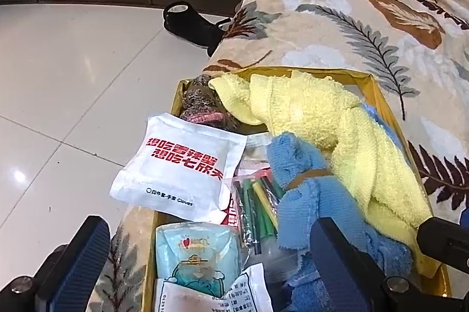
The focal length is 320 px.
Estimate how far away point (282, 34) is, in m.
0.387
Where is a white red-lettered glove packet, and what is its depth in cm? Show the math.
Pixel: (180, 166)
Edges: (134, 154), (232, 183)
Size in the image = √((232 - 134)² + (183 - 154)²) = 102 px
Real size ≈ 6.8 cm
Depth = focal length · real size / size in the image = 320 · 6.8 / 102 = 21.3 cm
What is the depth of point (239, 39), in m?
0.399
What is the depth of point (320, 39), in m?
0.374
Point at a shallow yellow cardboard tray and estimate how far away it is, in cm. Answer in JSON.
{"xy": [372, 90], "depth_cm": 26.4}
